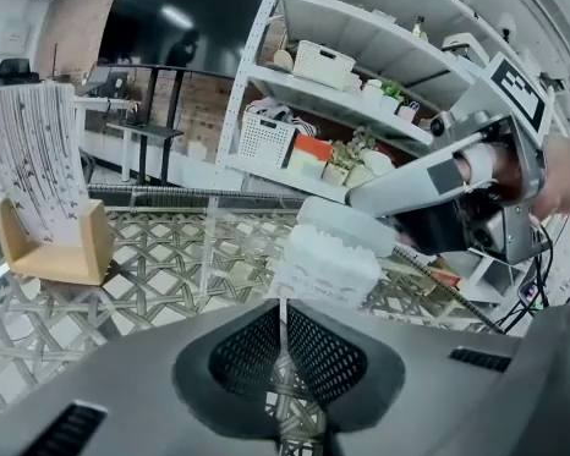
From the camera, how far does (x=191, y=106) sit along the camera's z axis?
4.179 feet

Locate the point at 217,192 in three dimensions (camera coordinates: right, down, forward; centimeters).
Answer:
(-12.5, -6.4, 32.3)

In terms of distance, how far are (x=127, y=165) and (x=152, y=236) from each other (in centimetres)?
193.7

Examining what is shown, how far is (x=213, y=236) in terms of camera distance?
0.248 m

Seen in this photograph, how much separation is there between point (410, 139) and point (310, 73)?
25.44 inches

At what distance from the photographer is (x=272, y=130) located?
2.496ft

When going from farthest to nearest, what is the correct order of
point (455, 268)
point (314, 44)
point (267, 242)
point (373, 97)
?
point (455, 268) > point (373, 97) > point (314, 44) > point (267, 242)

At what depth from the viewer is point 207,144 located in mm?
1433

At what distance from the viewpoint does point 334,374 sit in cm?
6.8

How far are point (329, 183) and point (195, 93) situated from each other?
4.497ft

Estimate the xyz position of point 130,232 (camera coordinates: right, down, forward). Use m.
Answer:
(-0.188, 0.010, 0.188)

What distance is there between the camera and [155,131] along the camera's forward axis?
90.0 cm

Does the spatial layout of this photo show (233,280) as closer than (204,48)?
Yes

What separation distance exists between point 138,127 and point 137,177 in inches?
37.31

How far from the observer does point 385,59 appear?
0.752m

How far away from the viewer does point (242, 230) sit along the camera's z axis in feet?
0.932

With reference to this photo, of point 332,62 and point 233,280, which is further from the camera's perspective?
point 332,62

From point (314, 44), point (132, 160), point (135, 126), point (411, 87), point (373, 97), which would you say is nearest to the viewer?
point (314, 44)

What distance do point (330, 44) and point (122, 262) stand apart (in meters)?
1.434

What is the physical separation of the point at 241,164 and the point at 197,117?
96.7 centimetres

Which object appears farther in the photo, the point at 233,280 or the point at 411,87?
the point at 411,87

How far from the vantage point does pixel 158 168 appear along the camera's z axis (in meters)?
1.534

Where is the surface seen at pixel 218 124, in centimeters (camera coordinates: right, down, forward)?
(-56.5, -85.9, 134.3)
